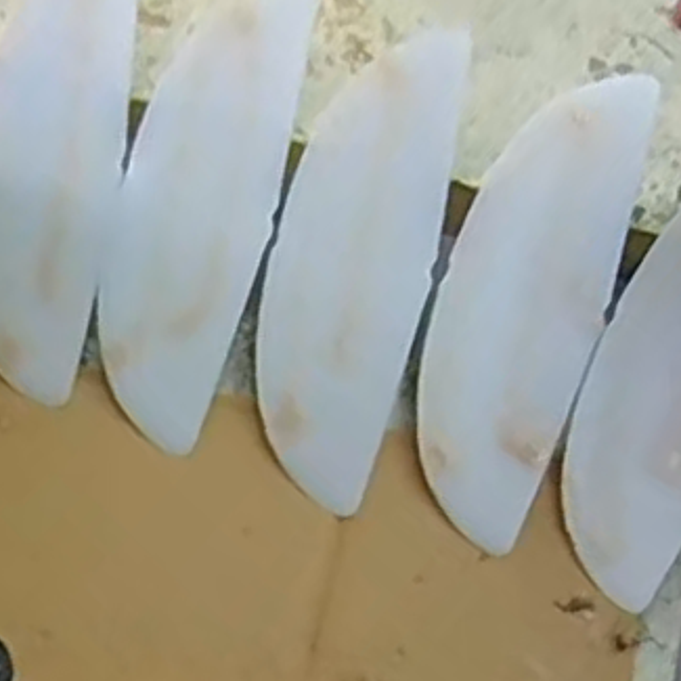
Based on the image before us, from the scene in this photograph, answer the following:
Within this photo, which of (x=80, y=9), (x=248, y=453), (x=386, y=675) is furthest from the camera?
(x=80, y=9)

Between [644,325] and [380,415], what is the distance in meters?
0.12

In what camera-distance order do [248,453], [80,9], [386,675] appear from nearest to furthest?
[386,675] < [248,453] < [80,9]

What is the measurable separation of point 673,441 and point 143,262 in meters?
0.25

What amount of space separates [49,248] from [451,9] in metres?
0.24

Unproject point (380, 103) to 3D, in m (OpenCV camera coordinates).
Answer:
(0.019, -0.109, 0.568)

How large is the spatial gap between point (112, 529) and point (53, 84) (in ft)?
0.70

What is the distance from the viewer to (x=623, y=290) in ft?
1.77

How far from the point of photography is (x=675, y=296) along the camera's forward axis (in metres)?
0.54

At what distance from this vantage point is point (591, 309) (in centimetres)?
53.7

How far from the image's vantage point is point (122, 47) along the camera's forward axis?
23.15 inches

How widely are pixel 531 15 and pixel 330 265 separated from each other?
0.18 metres

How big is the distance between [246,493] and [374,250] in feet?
0.41

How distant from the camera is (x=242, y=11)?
593mm

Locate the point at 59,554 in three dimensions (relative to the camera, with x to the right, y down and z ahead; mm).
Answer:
(-121, 92, 511)

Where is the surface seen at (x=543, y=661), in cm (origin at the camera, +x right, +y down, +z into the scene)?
(8.3, 13.0, 47.7)

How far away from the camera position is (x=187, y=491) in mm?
529

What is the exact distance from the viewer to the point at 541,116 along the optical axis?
0.57 m

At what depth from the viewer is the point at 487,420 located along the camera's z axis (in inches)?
20.77

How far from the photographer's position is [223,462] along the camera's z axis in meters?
0.54

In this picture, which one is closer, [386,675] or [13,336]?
[386,675]

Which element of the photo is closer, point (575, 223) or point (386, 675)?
point (386, 675)

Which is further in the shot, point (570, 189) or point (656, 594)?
point (570, 189)
